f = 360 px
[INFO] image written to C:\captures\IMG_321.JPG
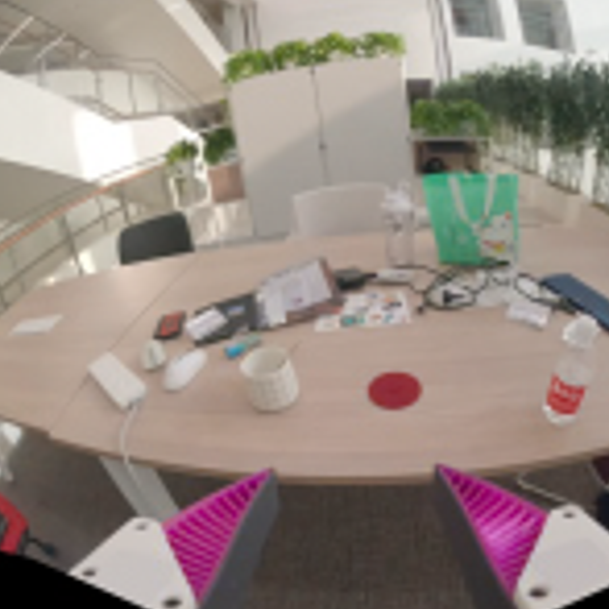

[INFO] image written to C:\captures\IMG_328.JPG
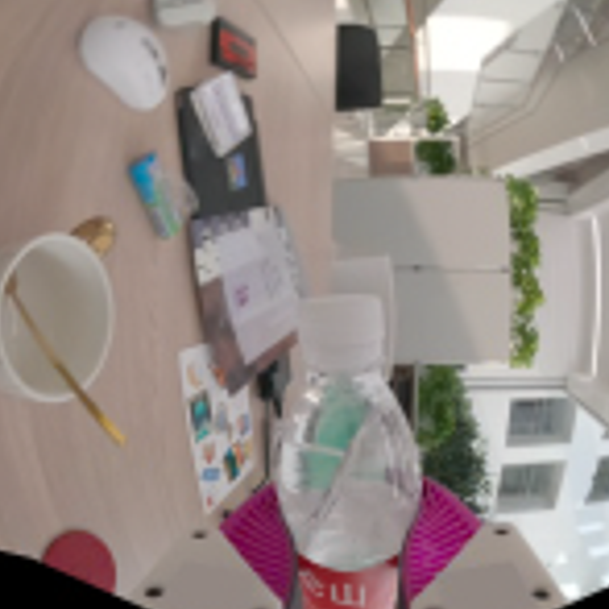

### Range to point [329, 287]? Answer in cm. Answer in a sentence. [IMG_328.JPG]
The camera is separated from point [329, 287] by 88.9 cm.

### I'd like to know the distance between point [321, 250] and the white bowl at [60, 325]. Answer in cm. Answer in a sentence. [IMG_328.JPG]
The distance from point [321, 250] to the white bowl at [60, 325] is 67.6 cm.

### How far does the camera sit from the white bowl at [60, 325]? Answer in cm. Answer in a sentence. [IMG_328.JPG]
Relative to the camera, the white bowl at [60, 325] sits at a depth of 18.0 cm.

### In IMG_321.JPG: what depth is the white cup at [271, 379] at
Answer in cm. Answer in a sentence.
From where the picture was taken, the white cup at [271, 379] is about 55.5 cm away.

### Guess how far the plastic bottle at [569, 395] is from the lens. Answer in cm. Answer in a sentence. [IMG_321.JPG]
As far as I can tell, the plastic bottle at [569, 395] is 40.0 cm from the camera.

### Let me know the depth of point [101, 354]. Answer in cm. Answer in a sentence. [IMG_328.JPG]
Measured from the camera, point [101, 354] is 17.7 cm away.

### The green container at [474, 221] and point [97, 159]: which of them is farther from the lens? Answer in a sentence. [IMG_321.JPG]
In terms of distance to the camera, between the green container at [474, 221] and point [97, 159] the larger belongs to point [97, 159].

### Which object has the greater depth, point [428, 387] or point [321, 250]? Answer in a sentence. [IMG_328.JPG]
Of point [428, 387] and point [321, 250], the one farther from the camera is point [428, 387].

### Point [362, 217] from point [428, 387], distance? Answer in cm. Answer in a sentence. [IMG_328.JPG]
A straight line from point [362, 217] to point [428, 387] would be 152.8 cm long.

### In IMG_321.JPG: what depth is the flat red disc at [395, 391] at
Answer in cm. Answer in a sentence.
The depth at the flat red disc at [395, 391] is 57.5 cm.

